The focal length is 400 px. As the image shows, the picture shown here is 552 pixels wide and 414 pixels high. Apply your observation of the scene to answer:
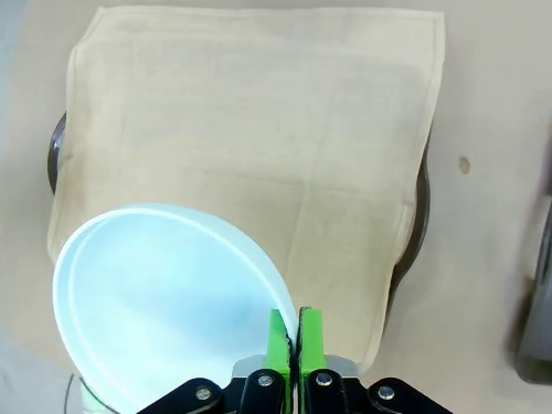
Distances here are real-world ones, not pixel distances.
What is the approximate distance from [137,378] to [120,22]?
41.8 centimetres

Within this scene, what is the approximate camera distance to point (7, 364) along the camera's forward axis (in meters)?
1.791

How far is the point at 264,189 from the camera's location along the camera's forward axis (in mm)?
396

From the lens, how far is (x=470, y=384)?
36.5cm

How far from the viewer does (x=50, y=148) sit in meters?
0.422

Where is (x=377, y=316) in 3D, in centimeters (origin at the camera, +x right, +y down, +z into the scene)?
(9.5, 10.3, 36.2)

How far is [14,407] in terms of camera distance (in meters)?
1.832

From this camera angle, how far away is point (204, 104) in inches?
15.88

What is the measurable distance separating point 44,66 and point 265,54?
31.9 centimetres

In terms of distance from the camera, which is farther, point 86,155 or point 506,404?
point 86,155

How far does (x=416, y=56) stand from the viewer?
1.151 feet

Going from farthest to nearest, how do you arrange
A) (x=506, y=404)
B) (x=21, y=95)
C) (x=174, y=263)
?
(x=21, y=95)
(x=506, y=404)
(x=174, y=263)

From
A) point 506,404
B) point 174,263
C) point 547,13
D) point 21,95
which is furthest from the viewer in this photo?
point 21,95

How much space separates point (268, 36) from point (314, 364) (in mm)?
350

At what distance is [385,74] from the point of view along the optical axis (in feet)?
1.147

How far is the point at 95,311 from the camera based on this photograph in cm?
16.0

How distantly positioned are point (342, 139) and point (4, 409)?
104.47 inches

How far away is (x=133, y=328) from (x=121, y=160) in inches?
12.21

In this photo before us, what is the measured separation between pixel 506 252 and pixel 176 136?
1.177ft

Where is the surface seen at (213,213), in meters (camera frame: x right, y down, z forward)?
(-0.064, 0.007, 0.410)

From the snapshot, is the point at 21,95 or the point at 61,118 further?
the point at 21,95

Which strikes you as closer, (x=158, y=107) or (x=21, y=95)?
(x=158, y=107)

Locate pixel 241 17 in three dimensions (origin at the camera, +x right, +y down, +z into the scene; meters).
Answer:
(-0.038, -0.202, 0.394)
